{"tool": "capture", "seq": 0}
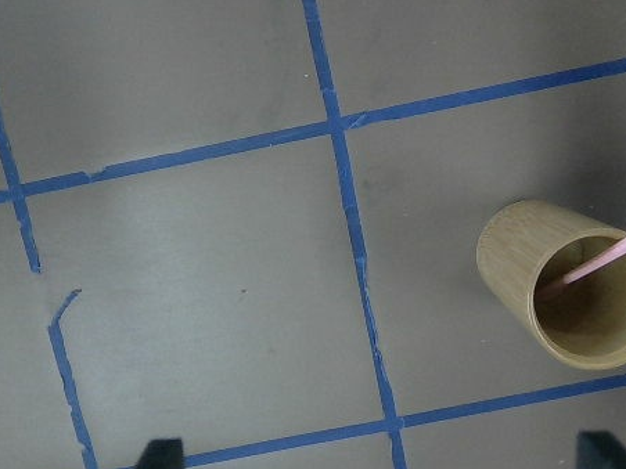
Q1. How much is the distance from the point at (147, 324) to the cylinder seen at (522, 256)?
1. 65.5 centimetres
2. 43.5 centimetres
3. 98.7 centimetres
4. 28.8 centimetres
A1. 4

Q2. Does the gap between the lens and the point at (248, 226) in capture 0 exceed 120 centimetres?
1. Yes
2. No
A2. 2

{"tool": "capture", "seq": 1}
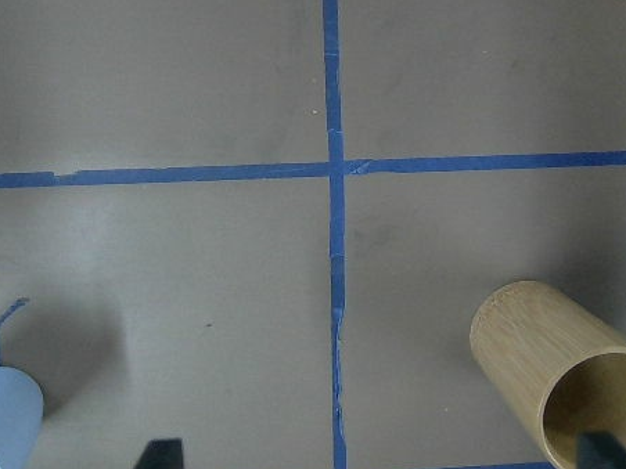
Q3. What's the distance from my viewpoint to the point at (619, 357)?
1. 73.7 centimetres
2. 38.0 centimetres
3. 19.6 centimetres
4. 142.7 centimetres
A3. 2

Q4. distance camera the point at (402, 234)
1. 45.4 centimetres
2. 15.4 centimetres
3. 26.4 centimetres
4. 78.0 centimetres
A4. 1

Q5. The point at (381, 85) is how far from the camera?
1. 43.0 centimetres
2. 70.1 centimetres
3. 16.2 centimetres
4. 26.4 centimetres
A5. 1

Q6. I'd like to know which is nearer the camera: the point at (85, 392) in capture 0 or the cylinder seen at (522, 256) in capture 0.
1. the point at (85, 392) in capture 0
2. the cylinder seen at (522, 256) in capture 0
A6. 2

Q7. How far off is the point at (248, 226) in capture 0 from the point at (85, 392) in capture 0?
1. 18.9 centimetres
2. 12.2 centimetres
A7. 1

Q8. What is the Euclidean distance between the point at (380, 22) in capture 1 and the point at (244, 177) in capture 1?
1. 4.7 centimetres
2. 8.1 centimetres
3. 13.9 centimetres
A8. 3

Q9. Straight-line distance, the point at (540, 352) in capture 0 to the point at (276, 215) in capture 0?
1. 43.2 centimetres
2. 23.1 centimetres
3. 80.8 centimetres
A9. 2

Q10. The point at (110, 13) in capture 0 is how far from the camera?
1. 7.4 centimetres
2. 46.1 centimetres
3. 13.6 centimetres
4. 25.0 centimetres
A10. 2

